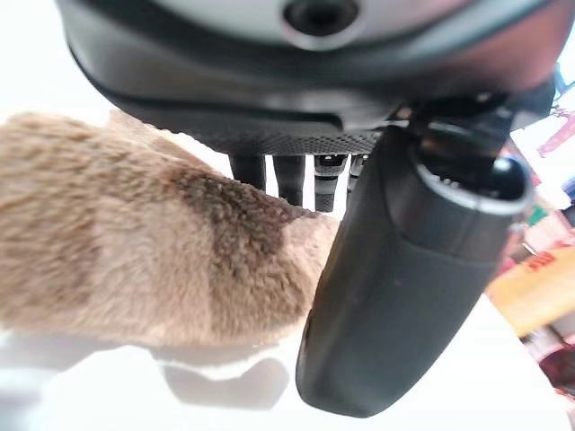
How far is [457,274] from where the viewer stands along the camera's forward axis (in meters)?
0.057

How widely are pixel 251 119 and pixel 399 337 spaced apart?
0.065m

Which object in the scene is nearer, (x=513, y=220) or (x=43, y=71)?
(x=513, y=220)

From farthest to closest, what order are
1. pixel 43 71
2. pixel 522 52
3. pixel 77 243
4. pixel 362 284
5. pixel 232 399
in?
pixel 43 71
pixel 232 399
pixel 77 243
pixel 362 284
pixel 522 52

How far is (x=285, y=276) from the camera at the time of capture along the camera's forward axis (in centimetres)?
9.5

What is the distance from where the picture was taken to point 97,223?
3.55 inches

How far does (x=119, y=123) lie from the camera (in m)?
0.109

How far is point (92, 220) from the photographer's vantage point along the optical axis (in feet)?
0.294

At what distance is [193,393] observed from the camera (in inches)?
4.39

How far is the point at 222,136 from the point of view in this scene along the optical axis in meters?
0.071

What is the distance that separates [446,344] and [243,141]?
77 mm

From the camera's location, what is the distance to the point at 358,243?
0.213ft

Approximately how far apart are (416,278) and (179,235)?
77 millimetres

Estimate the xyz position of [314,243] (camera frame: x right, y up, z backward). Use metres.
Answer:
(0.005, -0.007, -0.100)

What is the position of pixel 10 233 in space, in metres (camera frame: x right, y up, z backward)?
(-0.089, -0.002, -0.082)

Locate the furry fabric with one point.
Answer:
[135,242]
